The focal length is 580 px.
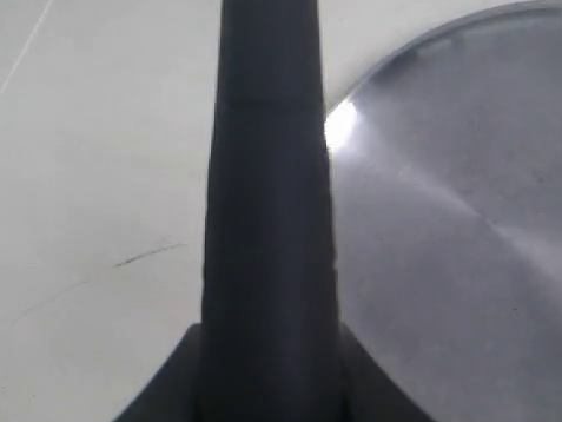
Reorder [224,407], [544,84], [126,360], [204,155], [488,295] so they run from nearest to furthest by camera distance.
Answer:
1. [224,407]
2. [488,295]
3. [544,84]
4. [126,360]
5. [204,155]

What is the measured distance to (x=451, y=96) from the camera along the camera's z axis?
28.8 cm

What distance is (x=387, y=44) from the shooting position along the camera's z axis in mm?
339

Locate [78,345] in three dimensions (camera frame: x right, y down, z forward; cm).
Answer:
(-13.8, 9.2, 39.4)

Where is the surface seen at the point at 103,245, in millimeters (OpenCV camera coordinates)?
(-130, 25, 422)

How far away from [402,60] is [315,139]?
22.9cm

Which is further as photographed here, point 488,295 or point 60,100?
point 60,100

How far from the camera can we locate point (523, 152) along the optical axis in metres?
0.260

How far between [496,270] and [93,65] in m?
0.429

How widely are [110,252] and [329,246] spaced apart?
346 mm

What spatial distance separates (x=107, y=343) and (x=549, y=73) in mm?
297

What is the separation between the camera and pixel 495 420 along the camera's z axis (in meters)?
0.217

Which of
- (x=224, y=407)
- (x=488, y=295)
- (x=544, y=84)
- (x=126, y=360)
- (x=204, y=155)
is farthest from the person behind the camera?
(x=204, y=155)

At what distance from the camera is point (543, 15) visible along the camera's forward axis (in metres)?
0.266

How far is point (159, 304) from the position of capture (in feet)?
1.190

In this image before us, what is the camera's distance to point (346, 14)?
369 millimetres

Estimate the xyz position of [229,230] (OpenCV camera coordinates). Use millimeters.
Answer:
(-8, 3, 89)

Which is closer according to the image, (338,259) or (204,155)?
(338,259)

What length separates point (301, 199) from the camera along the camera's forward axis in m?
0.091

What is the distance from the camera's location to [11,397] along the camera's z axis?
1.363 feet

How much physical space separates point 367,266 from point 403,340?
4.0cm

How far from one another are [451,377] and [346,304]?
60 mm

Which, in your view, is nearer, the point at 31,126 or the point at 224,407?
the point at 224,407
